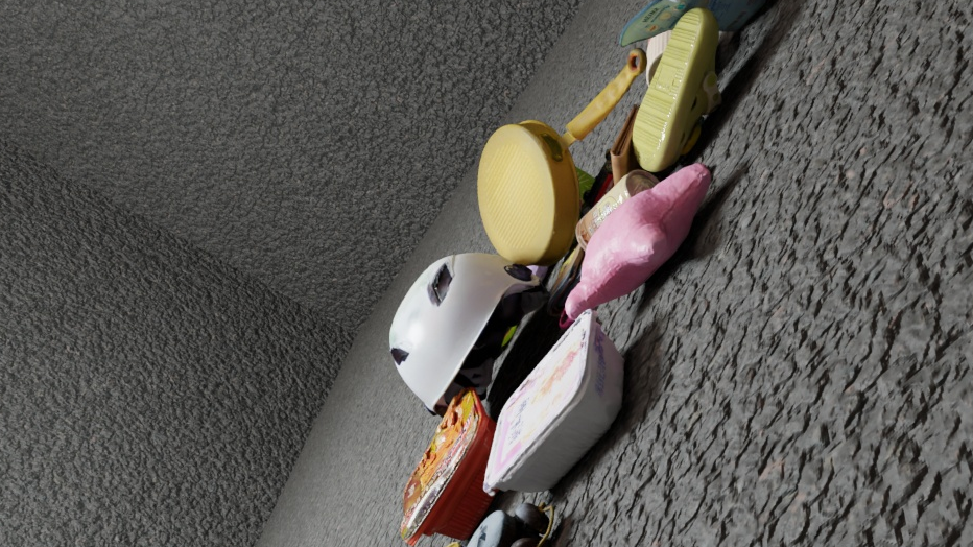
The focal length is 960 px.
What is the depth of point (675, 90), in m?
1.05
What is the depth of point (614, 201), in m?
1.09
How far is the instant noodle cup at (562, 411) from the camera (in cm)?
92.0
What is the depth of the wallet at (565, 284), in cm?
122.3
